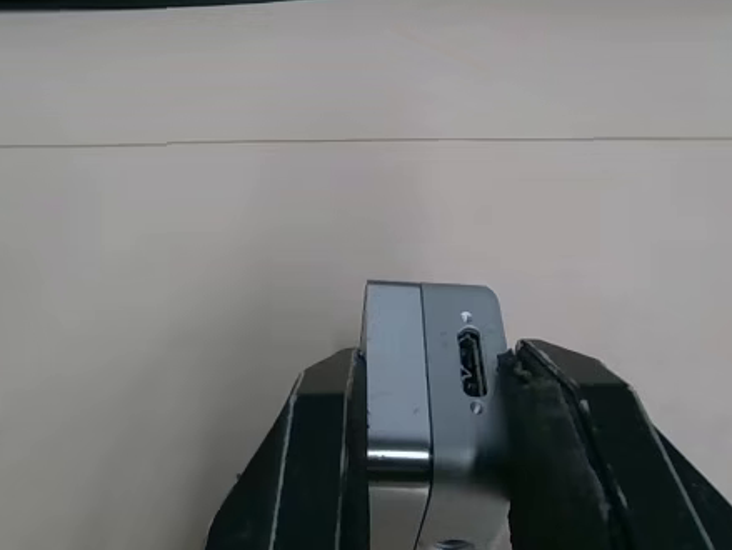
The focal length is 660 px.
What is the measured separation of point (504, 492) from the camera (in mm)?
82

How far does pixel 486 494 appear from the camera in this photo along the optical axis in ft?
0.268

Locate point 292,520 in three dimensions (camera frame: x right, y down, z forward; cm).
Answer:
(-0.7, 2.3, 6.0)

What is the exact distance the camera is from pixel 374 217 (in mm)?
199

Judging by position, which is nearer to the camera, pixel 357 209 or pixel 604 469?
pixel 604 469

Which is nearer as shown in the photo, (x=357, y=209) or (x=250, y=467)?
(x=250, y=467)

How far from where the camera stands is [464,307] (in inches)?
4.03

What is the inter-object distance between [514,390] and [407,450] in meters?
0.016

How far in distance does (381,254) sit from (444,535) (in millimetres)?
105

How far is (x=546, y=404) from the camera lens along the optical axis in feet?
0.245

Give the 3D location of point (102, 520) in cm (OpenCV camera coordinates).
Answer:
(-5.1, 4.8, 12.6)

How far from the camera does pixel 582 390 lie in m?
0.072

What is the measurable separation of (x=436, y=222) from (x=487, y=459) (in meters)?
0.121

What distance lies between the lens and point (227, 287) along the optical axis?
175mm

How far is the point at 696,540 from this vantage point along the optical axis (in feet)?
0.190

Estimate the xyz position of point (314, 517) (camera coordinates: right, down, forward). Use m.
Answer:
(-0.005, 0.022, 0.060)

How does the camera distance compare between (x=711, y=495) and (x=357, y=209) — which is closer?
(x=711, y=495)

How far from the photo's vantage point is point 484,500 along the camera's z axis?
0.271 ft

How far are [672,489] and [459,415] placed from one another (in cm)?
3.1
